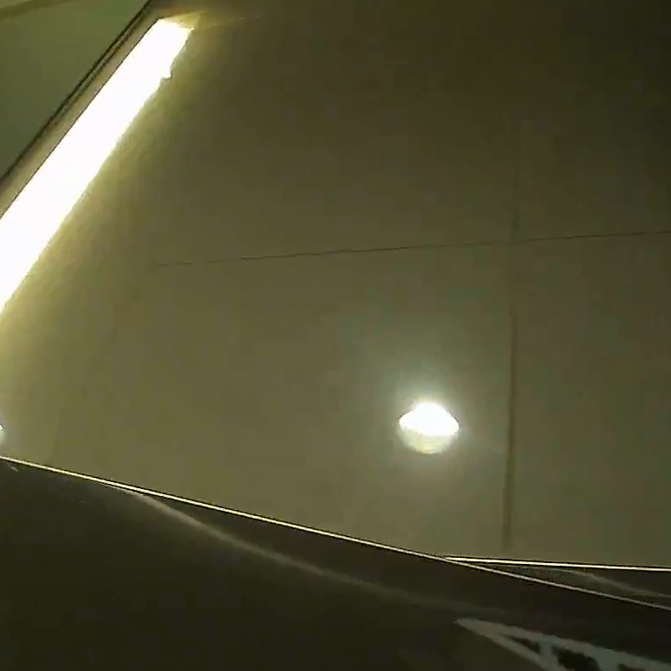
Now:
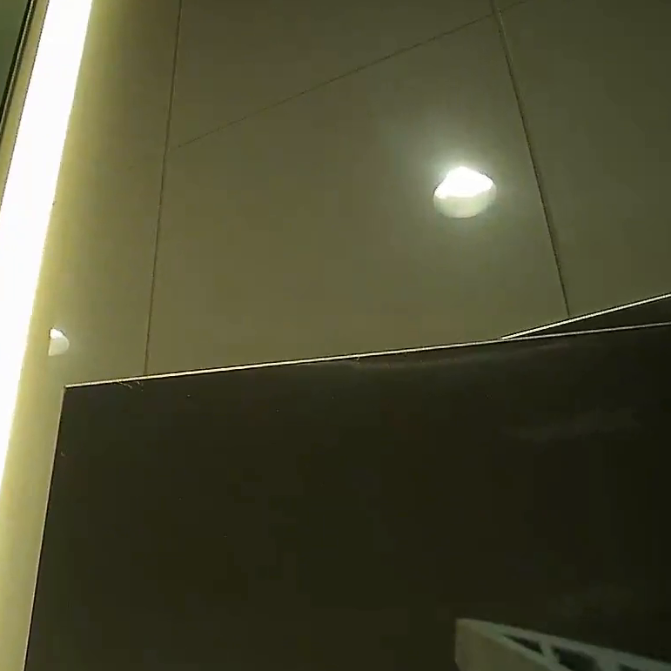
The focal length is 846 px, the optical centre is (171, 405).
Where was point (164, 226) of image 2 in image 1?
[122, 335]
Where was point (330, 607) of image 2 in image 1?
out of view
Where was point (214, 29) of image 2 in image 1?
[240, 173]
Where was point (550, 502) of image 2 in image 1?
out of view
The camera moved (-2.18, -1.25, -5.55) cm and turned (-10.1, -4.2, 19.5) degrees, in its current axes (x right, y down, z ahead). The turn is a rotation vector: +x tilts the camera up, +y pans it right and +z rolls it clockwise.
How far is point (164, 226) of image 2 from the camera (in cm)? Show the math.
In image 1: (122, 335)
Lens distortion: small
Corrected for the turn = (122, 335) rotated by (10.1, 4.2, -19.5) degrees = (136, 195)
Parallax in y = 195 - 226 = -31 px
Pixels from centre = 195 - 405 = -210 px
Depth = (focal length * move down - pixels from centre * move ahead) / parallax = (846 * (-1.25) - (-210) * (-5.55)) / (-31) = (-1057.5 - 1165.5) / (-31) = -2223 / (-31) = 71.7 cm
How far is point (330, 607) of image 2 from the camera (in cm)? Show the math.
In image 1: out of view, so can't triangulate
Depth: about 47.0 cm
